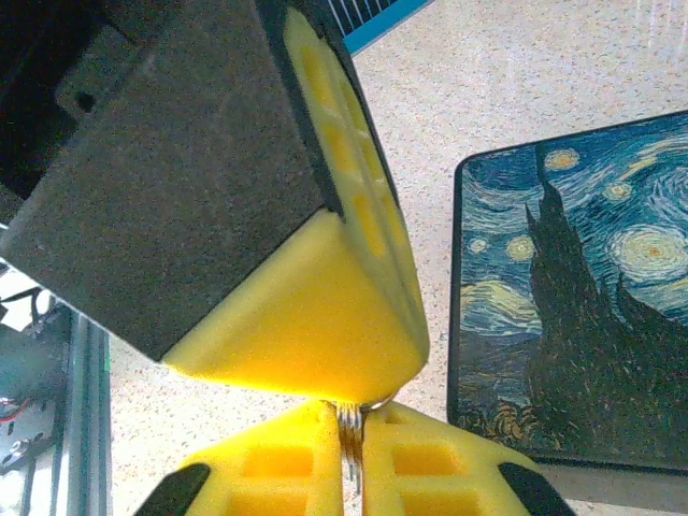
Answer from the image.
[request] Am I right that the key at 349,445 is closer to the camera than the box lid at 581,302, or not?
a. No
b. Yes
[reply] b.
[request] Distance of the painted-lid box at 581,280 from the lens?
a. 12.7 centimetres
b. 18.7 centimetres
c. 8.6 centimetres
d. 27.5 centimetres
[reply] b.
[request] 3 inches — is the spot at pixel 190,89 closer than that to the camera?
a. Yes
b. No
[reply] a.
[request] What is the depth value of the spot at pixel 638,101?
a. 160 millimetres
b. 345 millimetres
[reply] b.
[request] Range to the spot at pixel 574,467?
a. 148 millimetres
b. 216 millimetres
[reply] a.
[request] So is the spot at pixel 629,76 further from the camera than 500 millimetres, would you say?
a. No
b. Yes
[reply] a.
